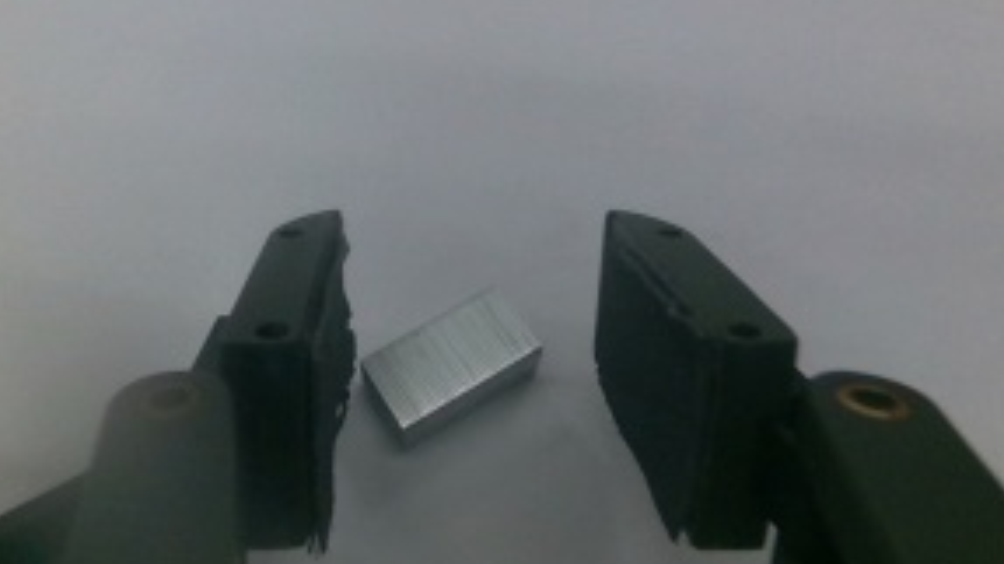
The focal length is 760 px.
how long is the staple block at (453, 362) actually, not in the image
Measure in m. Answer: That's around 0.025 metres.
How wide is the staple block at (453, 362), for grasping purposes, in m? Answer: Just about 0.013 metres.
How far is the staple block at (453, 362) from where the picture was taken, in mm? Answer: The staple block at (453, 362) sits about 109 millimetres away.
